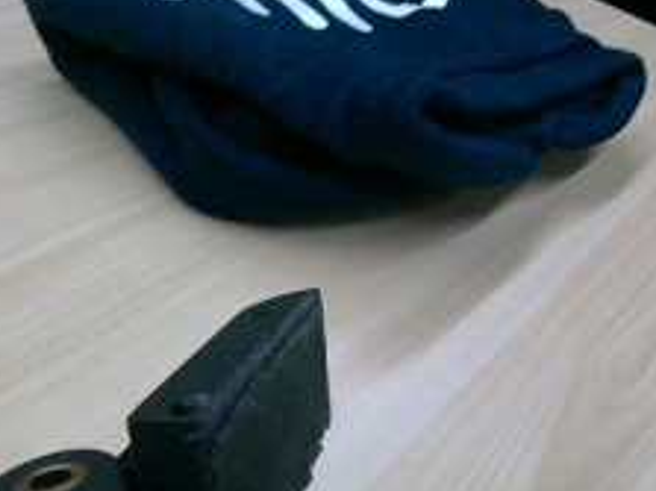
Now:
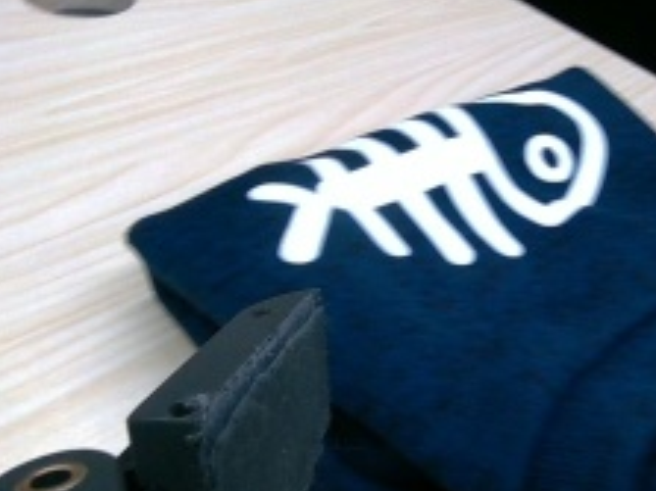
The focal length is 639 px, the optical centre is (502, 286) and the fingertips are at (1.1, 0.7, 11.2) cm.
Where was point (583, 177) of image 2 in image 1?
out of view
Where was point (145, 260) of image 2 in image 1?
[40, 8]
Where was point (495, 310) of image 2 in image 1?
[343, 52]
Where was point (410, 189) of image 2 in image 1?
out of view
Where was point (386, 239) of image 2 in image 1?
[252, 5]
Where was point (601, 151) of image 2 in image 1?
out of view
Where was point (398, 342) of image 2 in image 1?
[263, 55]
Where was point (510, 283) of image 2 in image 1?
[358, 42]
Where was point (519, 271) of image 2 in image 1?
[367, 38]
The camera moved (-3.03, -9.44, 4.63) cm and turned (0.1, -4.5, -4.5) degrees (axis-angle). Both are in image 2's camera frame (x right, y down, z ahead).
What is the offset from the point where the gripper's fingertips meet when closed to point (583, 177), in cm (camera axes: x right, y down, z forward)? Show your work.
Same point in image 1: out of view, so can't triangulate
Depth by eye ≈ 25.3 cm
Right of the camera = (x - centre x) * depth / focal length = (583 - 502) * 25.3 / 639 = 3.2 cm
Down from the camera = (y - centre y) * depth / focal length = (177 - 286) * 25.3 / 639 = -4.3 cm
Offset = (right, down, depth) - fingertips = (3.2, -4.3, 25.3) - (1.1, 0.7, 11.2) = (2.1, -5.0, 14.1) cm
If I closed now, would that point be between the fingertips? no
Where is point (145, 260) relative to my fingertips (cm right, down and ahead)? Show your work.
Same point in image 1: (40, 8)
Lens distortion: small
Without the rotation = (40, 8) rotated by (-0.1, 4.5, 4.5) degrees = (134, -9)
Disparity in y = -9 - 260 = -269 px
Pixels from centre = -9 - 286 = -295 px
Depth = (focal length * move down - pixels from centre * move ahead) / disparity = (639 * (-9.44) - (-295) * 4.63) / (-269) = (-6032.16 - (-1365.85)) / (-269) = -4666.31 / (-269) = 17.3 cm
Right of the camera = (x - centre x) * depth / focal length = (145 - 502) * 17.3 / 639 = -9.7 cm
Down from the camera = (y - centre y) * depth / focal length = (260 - 286) * 17.3 / 639 = -0.7 cm
Offset = (right, down, depth) - fingertips = (-9.7, -0.7, 17.3) - (1.1, 0.7, 11.2) = (-10.8, -1.4, 6.1) cm
If I closed now, would that point be between the fingertips? no
